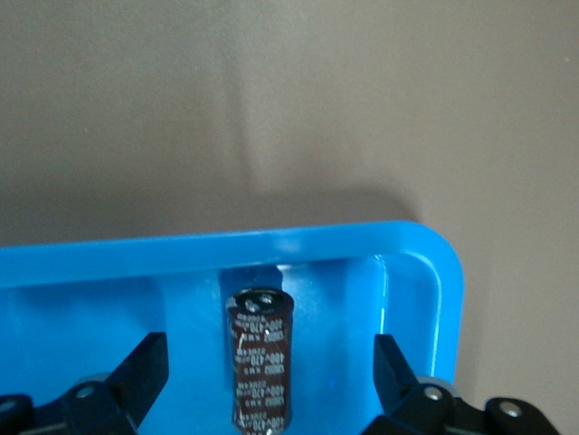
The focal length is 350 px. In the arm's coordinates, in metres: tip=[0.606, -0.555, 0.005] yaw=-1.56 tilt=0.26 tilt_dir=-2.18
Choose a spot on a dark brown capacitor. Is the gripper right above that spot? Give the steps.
Dark brown capacitor: pixel (261, 362)
Going straight down, the gripper lands at: (270, 354)
Offset right in the image ≈ -0.006 m
Offset up in the image ≈ 0.008 m (measured in the arm's xy plane; from this camera angle, the point appears below the landing spot)
Image right, in the arm's axes = (cos(yaw), sin(yaw)) = (cos(-1.56), sin(-1.56)) = (0.011, -1.000)
Image up, in the arm's axes = (-sin(yaw), cos(yaw)) = (1.000, 0.011)
Move = offset right * image right + offset up * image up = -0.006 * (0.011, -1.000) + 0.008 * (1.000, 0.011) = (0.008, 0.006) m
Target = tip + move = (0.606, -0.555) + (0.008, 0.006) = (0.614, -0.549) m
Length of the move = sqrt(0.008^2 + 0.006^2) = 0.010 m
Lined up (within 0.02 m)? 0.010 < 0.02, so yes
